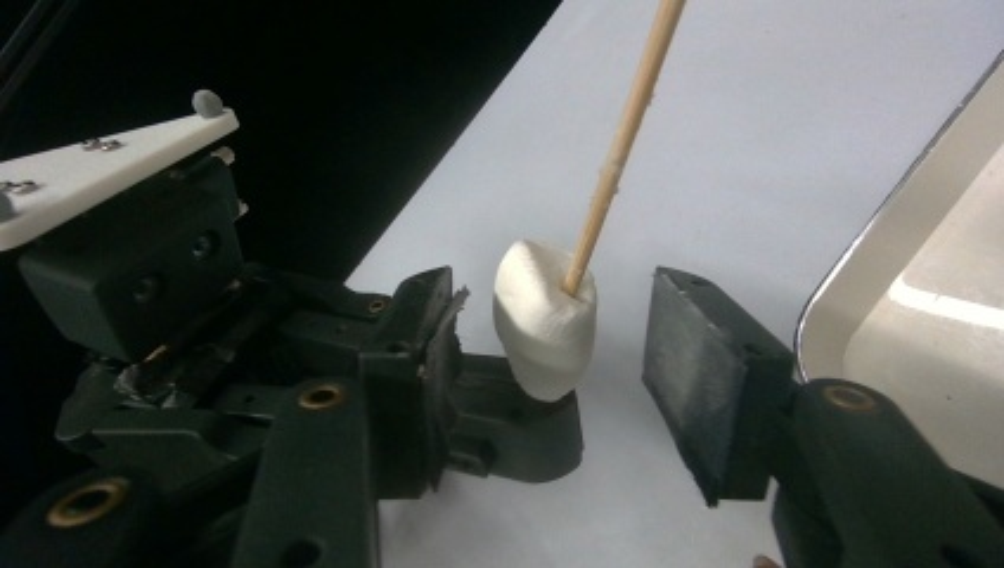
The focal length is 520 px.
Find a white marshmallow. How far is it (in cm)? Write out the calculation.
Pixel: (545, 320)
Endpoints: (496, 321), (595, 321)
Size in pixels = 595 - 496 = 99 px
True size ≈ 2.0 cm
Depth = focal length × true size / size in pixels = 520 × 2.0 / 99 = 10.5 cm
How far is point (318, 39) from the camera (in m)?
0.90
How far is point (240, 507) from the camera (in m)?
0.06
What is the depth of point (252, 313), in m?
0.15
